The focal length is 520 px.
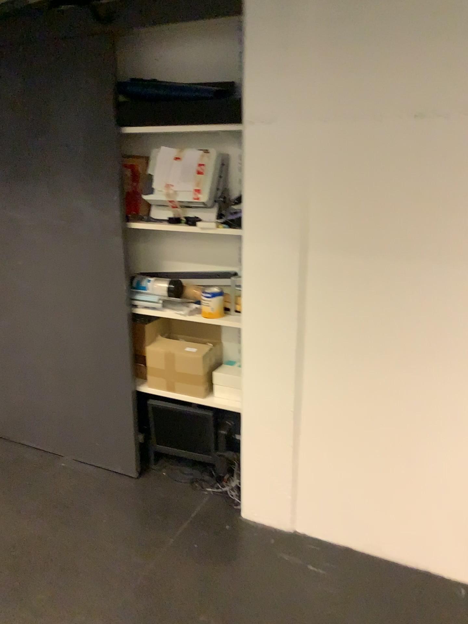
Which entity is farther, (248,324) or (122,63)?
(122,63)

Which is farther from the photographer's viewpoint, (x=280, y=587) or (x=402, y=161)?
(x=280, y=587)

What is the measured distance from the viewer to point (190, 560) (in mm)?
2057

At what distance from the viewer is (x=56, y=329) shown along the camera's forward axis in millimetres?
2578

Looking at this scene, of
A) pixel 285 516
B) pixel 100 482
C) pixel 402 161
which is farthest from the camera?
pixel 100 482

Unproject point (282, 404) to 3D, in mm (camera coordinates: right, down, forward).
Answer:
(198, 395, 2055)

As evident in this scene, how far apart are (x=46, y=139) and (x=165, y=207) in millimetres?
628

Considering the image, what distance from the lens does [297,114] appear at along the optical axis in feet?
5.79

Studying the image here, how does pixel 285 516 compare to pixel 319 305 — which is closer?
pixel 319 305

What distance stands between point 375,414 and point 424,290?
51 cm

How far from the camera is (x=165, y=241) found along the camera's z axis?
2545mm

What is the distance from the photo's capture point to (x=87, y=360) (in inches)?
99.8

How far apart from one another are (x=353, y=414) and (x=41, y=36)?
201cm

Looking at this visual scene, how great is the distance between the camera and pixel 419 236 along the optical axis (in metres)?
1.70

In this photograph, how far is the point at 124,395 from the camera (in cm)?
249

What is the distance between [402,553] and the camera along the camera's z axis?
2020 mm

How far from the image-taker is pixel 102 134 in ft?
7.15

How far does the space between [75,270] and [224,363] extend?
819 mm

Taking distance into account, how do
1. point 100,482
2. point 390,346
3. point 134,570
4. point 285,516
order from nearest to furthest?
1. point 390,346
2. point 134,570
3. point 285,516
4. point 100,482

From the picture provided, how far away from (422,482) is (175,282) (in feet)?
4.52

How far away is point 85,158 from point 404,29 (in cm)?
135

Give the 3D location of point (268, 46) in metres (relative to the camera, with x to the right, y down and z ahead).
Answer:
(0.12, -0.87, 1.74)

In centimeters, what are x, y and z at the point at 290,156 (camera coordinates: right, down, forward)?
(20, -52, 181)
